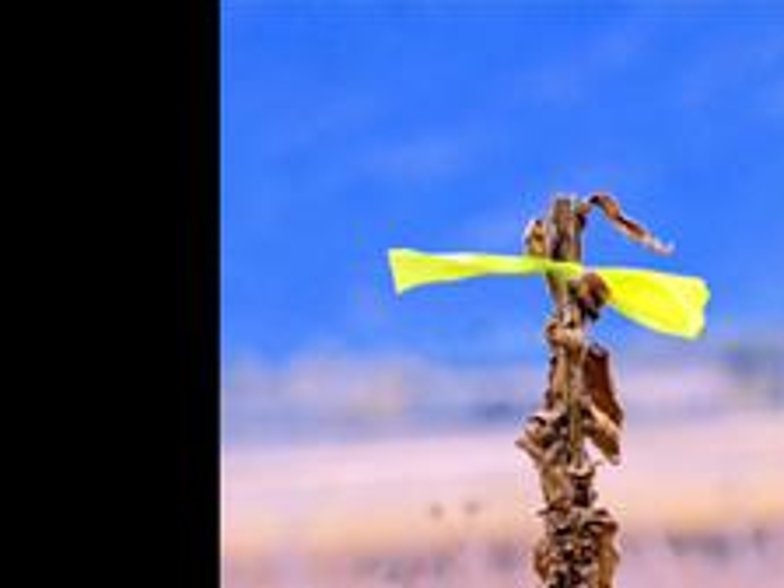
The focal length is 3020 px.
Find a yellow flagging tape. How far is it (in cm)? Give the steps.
Pixel: (621, 281)
Edge pixels: (390, 253), (705, 302)
Apparent size = sqrt((705 - 390)^2 + (302 - 253)^2) = 319 px
Physical size ≈ 15.9 cm
Depth = focal length * physical size / apparent size = 3020 * 15.9 / 319 = 150.5 cm
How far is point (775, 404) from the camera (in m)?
1.54
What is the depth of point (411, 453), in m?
1.54
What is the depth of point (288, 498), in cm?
154.5
